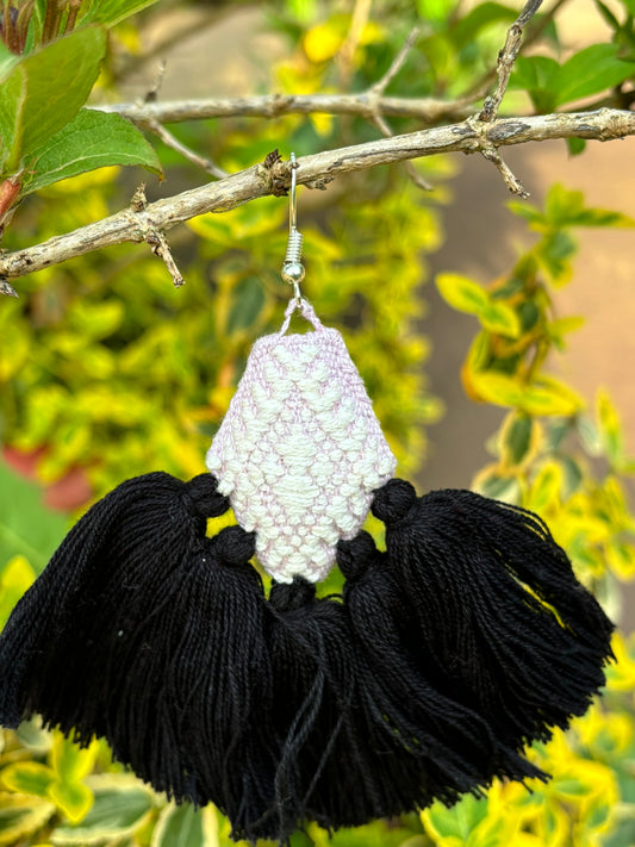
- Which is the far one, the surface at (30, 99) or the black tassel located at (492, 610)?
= black tassel located at (492, 610)
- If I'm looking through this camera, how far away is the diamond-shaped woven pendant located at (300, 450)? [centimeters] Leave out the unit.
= 13.1
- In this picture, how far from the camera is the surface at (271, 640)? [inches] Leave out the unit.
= 5.3
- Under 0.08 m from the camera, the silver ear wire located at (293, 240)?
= Nope
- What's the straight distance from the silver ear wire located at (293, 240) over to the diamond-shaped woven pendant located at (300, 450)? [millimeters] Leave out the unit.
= 27
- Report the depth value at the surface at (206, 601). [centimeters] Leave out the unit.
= 13.3
